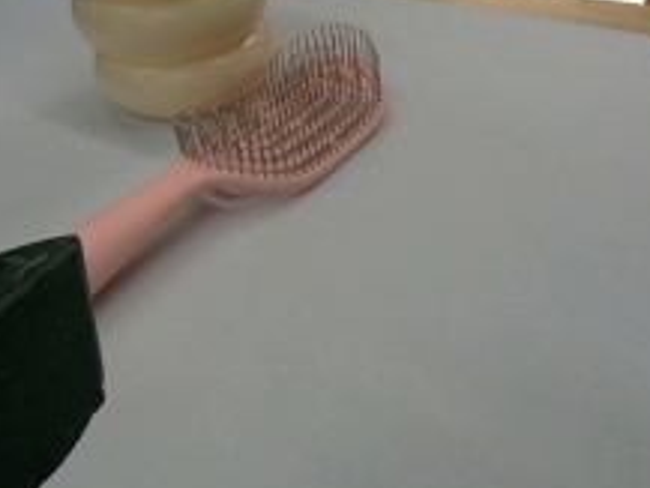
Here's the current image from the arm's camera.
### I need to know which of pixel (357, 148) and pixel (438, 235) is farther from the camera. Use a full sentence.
Between pixel (357, 148) and pixel (438, 235), the more distant from the lens is pixel (357, 148).

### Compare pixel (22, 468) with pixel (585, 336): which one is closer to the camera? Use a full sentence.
Checking pixel (22, 468) against pixel (585, 336), the one with less depth is pixel (22, 468).

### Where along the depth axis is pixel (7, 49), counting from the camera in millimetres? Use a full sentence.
The scene depth at pixel (7, 49) is 471 mm.

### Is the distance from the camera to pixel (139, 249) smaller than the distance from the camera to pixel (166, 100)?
Yes

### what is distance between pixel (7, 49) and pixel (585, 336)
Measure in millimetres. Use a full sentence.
Measured point to point, pixel (7, 49) and pixel (585, 336) are 433 mm apart.

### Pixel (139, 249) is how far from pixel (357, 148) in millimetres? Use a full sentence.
The straight-line distance between pixel (357, 148) and pixel (139, 249) is 119 mm.

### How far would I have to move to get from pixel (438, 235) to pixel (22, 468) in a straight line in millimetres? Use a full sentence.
The straight-line distance between pixel (438, 235) and pixel (22, 468) is 212 mm.

